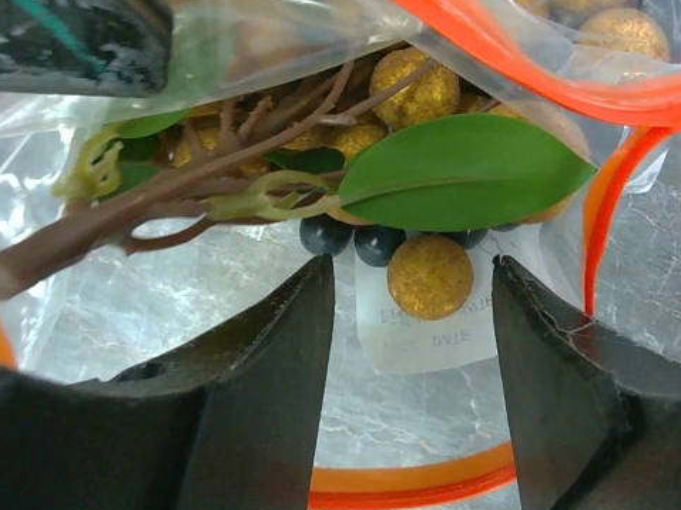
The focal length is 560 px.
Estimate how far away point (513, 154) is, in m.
0.09
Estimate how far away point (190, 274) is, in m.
0.22
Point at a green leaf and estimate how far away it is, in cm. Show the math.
Pixel: (477, 170)
Opposite edges: (339, 189), (579, 157)
Apparent span = sqrt((579 - 339)**2 + (189 - 157)**2) = 242 px
Real span ~ 4.2 cm
Distance from the camera = focal length * real span / apparent span = 560 * 4.2 / 242 = 9.7 cm
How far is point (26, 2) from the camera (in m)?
0.07
